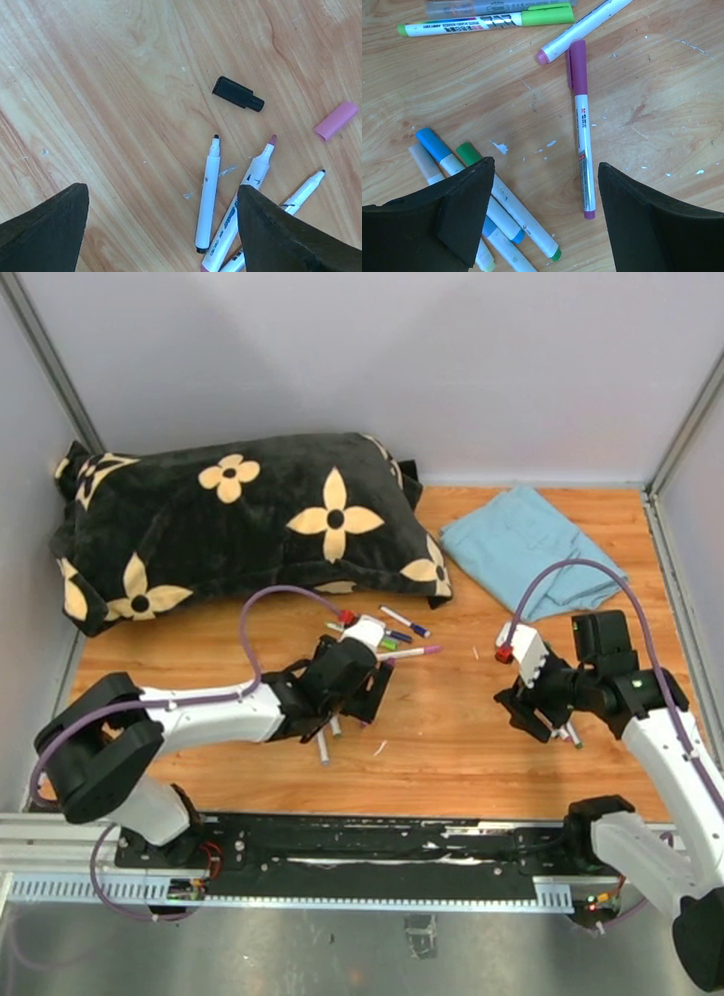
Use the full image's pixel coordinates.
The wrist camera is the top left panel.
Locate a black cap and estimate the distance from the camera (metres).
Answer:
[238, 94], 0.237 metres

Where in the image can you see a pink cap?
(335,121)

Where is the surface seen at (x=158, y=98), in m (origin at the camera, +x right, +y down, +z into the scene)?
(-0.015, -0.024, 0.244)

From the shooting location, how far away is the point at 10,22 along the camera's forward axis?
0.23 meters

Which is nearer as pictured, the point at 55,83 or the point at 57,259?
the point at 57,259

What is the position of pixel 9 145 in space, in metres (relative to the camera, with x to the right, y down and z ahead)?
(-0.115, 0.007, 0.241)

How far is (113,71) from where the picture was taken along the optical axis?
0.784ft

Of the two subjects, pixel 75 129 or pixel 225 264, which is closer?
pixel 75 129

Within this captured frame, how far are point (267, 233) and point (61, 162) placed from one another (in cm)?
17.9

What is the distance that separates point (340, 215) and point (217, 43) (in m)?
0.15

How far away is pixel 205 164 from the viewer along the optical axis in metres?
0.25

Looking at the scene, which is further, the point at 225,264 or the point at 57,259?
the point at 225,264

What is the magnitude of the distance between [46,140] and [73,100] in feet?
0.11

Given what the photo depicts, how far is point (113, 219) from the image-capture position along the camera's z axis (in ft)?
0.83

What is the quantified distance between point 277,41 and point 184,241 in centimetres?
15.4

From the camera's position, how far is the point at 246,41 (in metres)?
0.24

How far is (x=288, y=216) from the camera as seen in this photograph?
0.11 m

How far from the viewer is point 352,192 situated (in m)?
0.27

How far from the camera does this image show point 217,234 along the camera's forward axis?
0.26 m
